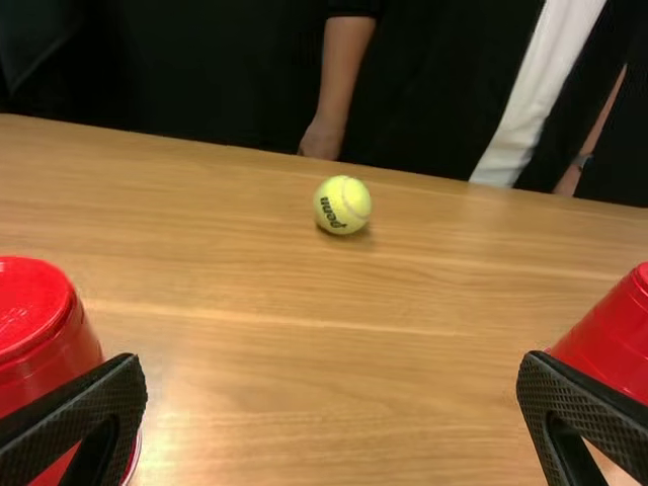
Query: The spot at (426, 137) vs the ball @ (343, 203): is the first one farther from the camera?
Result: Yes
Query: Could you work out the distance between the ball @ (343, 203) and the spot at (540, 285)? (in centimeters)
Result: 23.8 cm
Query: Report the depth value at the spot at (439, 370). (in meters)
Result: 0.309 m
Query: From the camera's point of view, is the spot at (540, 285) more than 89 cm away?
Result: No
